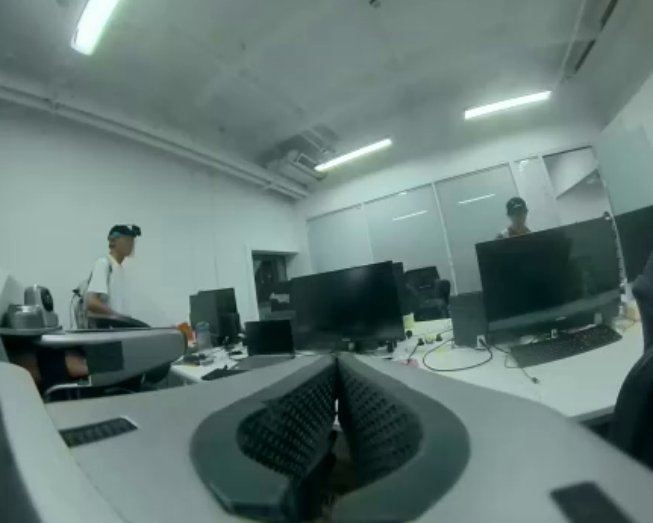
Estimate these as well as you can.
Q1. What's the distance to pixel column 520, row 91 from the camera position?
[a] 396cm
[b] 257cm
A1. b

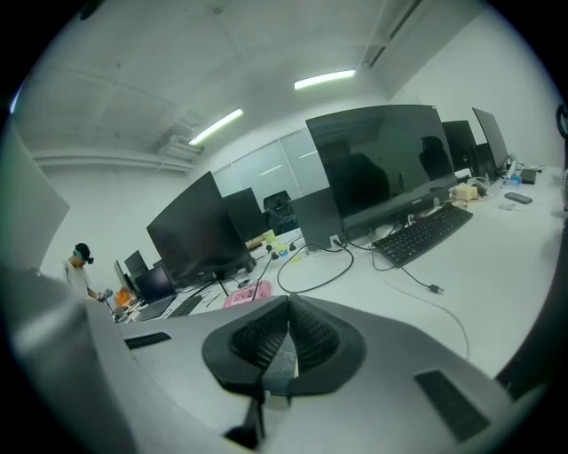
Q2. What's the distance to pixel column 231, row 319 from the camera position?
[a] 6cm
[b] 4cm
[c] 2cm
A2. a

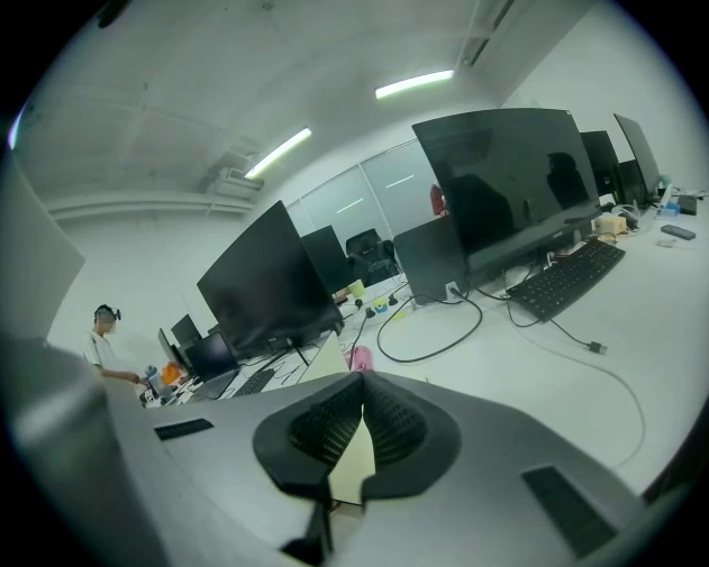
Q3. What's the distance to pixel column 516, row 240 from the camera position?
[a] 61cm
[b] 17cm
[c] 32cm
A3. c

